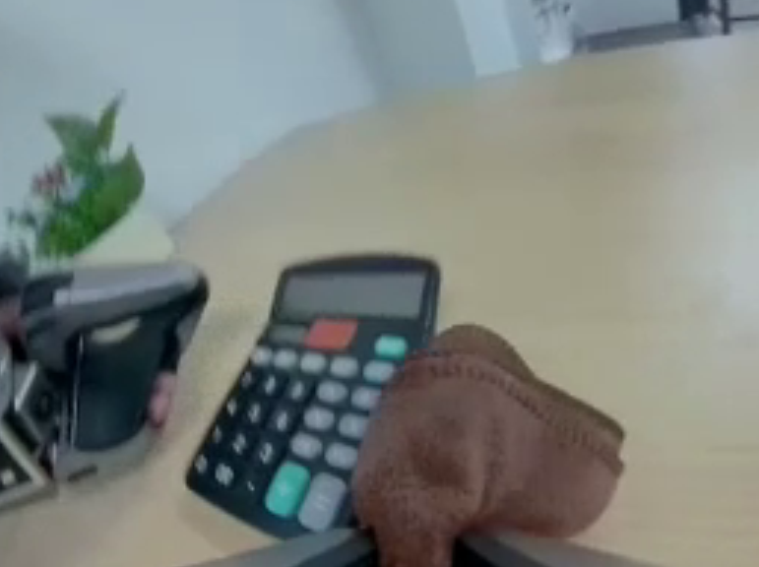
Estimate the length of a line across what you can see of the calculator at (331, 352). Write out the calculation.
Physical span ≈ 15.0 cm
Edges: (255, 527), (374, 254)
Span in the image = sqrt((374 - 255)^2 + (527 - 254)^2) = 298 px
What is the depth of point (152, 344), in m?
0.24
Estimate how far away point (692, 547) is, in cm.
12.7
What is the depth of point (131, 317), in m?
0.23
